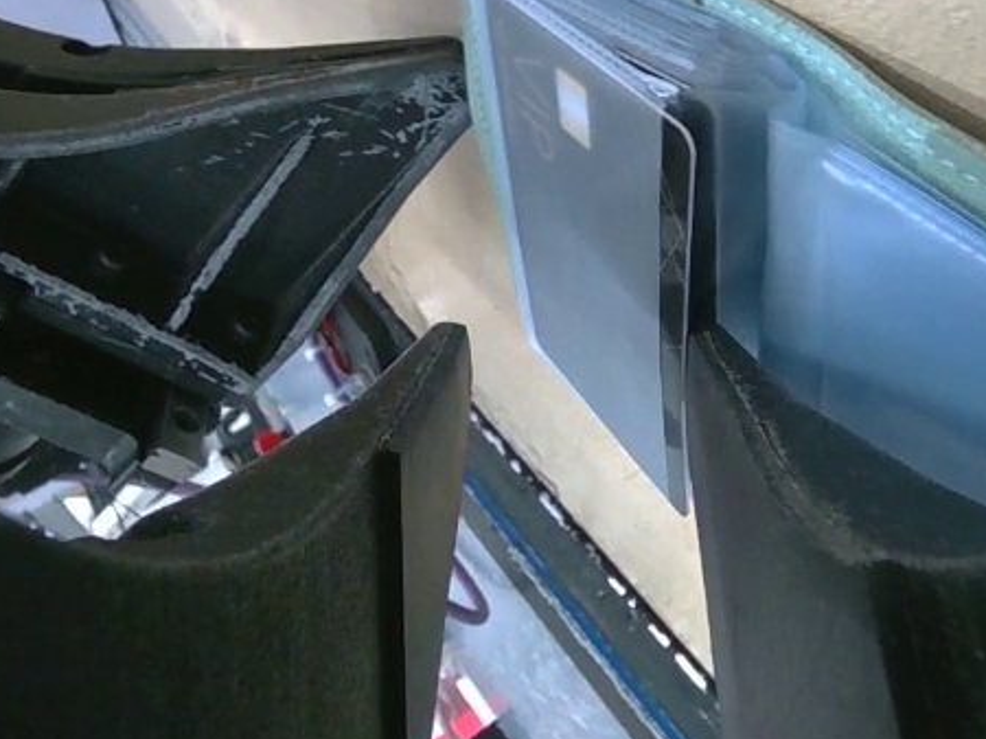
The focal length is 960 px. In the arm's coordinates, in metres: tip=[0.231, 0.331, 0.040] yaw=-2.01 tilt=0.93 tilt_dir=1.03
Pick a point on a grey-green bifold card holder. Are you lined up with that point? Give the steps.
Grey-green bifold card holder: at (732, 187)
Going straight down, the gripper lands at: (632, 305)
Offset right in the picture ~ 0.013 m
Offset up in the picture ~ 0.033 m
Picture right, in the arm's axes = (cos(yaw), sin(yaw)) = (cos(-2.01), sin(-2.01)) = (-0.425, -0.905)
Picture up, in the arm's axes = (-sin(yaw), cos(yaw)) = (0.905, -0.425)
Move = offset right * picture right + offset up * picture up = 0.013 * (-0.425, -0.905) + 0.033 * (0.905, -0.425) = (0.024, -0.026) m
Goal = tip + move = (0.231, 0.331) + (0.024, -0.026) = (0.255, 0.305) m
Distance to move = sqrt(0.024**2 + (-0.026)**2) = 0.035 m
Lined up (within 0.02 m)? 0.035 >= 0.02, so no
